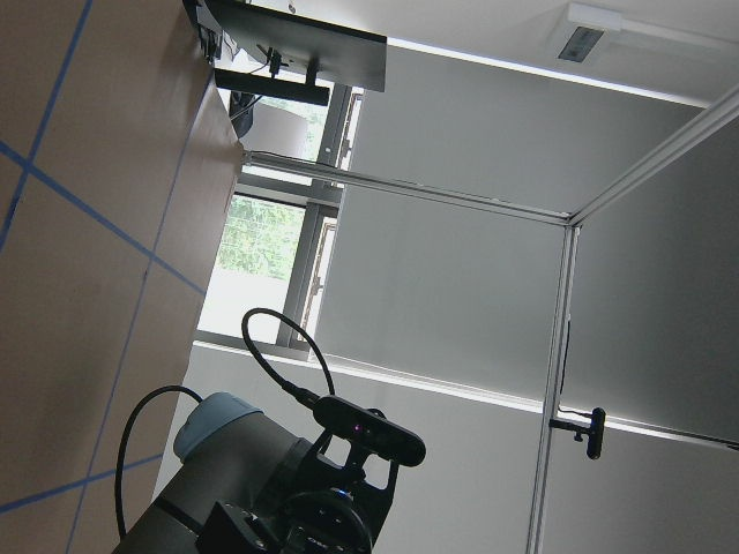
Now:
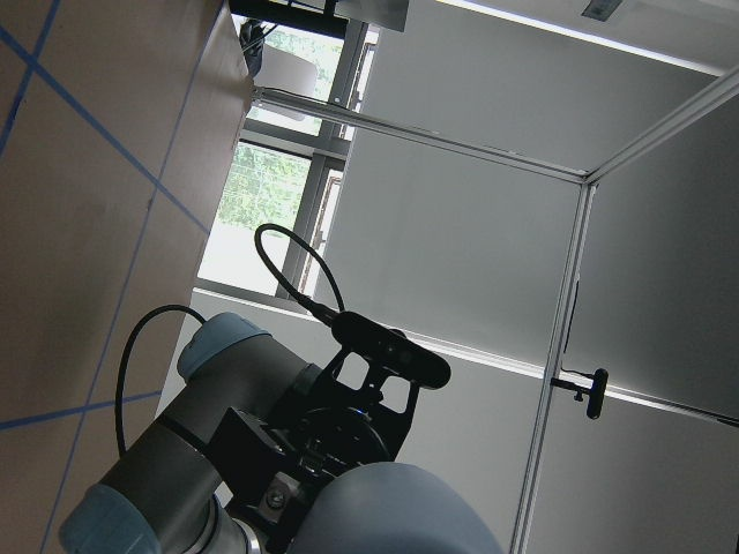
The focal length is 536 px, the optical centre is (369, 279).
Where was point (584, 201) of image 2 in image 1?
[569, 243]
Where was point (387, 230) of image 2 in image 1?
[382, 273]
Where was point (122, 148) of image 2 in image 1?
[116, 228]
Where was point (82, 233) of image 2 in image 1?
[79, 313]
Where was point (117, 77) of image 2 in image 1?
[109, 165]
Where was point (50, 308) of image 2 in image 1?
[49, 388]
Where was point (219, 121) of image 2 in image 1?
[211, 188]
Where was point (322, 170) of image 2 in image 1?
[317, 217]
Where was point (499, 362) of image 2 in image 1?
[501, 400]
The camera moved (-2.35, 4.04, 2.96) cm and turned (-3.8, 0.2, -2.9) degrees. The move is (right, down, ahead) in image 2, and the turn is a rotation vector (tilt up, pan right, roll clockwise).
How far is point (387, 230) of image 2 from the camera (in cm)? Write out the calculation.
Match in image 1: (382, 273)
Lens distortion: small
Without the rotation = (382, 273) rotated by (3.8, -0.2, 2.9) degrees = (381, 238)
Parallax in y = 238 - 230 = 8 px, too small to triangulate
Depth by eye ≈ 263.2 cm
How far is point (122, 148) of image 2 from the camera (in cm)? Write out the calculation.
Match in image 1: (116, 228)
Lens distortion: small
Without the rotation = (116, 228) rotated by (3.8, -0.2, 2.9) degrees = (115, 179)
Parallax in y = 179 - 148 = 31 px
Pixels from centre = 179 - 279 = -100 px
Depth = (focal length × move down - pixels from centre × move ahead) / parallax = (536 × 4.04 - (-100) × 2.96) / 31 = (2165.44 - (-296)) / 31 = 2461.44 / 31 = 79.4 cm
